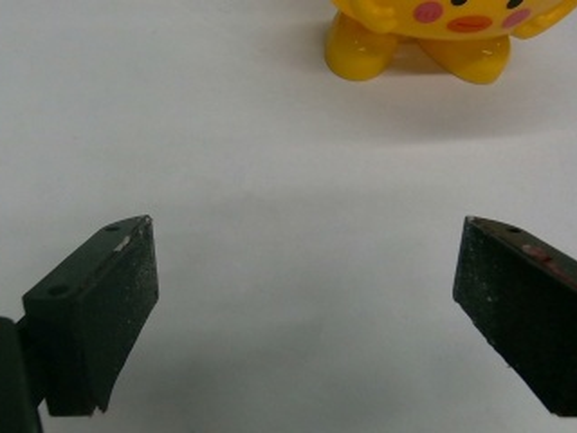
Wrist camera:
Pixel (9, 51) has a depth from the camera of 16 centimetres.
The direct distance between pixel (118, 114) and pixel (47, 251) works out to 6 centimetres.
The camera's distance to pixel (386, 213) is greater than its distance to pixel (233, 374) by 3 centimetres.
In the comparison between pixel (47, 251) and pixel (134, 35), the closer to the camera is pixel (47, 251).
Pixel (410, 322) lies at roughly 13 centimetres from the camera.
